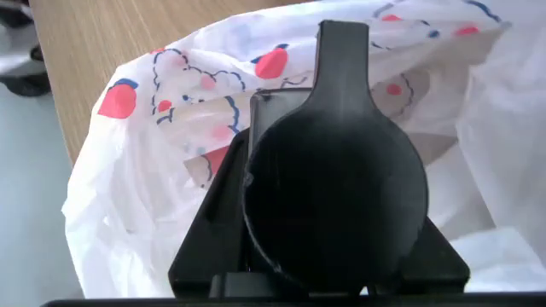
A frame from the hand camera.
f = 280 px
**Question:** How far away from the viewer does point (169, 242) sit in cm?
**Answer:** 20.1

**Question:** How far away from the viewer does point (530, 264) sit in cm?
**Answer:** 13.6

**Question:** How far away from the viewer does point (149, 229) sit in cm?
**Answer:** 18.5

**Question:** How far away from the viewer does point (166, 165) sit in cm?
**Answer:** 21.0

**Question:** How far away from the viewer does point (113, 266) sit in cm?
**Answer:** 14.3

